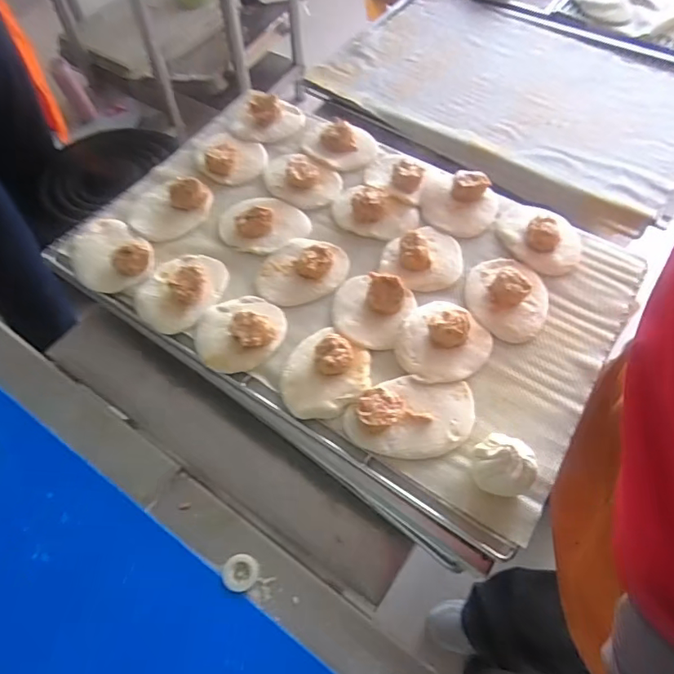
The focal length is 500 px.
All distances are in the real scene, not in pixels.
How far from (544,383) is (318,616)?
0.31 m

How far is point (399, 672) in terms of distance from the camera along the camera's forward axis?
433 millimetres

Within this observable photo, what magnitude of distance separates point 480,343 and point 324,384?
0.562ft

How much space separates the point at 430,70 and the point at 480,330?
0.56 m

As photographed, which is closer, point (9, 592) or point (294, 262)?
point (9, 592)

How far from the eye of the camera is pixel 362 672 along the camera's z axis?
0.42 meters

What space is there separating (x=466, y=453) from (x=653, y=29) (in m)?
0.89

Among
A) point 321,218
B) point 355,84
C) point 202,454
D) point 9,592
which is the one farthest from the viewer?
point 355,84

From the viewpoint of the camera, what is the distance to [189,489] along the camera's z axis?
503 mm

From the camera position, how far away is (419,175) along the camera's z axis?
629 millimetres

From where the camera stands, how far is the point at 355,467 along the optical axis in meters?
0.47

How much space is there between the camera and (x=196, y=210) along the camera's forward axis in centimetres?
63.2

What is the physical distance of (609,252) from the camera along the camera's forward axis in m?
0.60

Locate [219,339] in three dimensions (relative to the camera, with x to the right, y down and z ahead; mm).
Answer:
(-123, 2, 528)

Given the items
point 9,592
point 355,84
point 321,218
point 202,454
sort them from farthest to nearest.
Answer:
point 355,84 > point 321,218 > point 202,454 > point 9,592

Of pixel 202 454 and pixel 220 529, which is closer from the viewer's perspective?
pixel 220 529

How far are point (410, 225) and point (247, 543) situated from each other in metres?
0.41

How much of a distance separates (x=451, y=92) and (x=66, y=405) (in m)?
0.74

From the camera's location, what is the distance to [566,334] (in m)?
0.54

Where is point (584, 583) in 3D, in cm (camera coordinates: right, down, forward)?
(29.1, 28.9, 59.0)

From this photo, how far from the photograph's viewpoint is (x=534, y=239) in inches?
22.83

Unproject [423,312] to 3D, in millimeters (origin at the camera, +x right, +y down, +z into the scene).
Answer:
(94, -27, 550)
